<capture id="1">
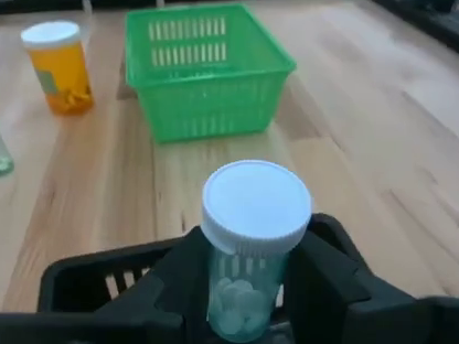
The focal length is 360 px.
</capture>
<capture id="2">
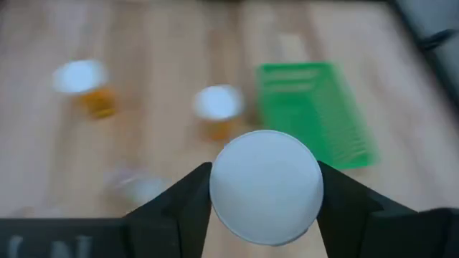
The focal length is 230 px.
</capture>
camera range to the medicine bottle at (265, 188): 0.085 m.
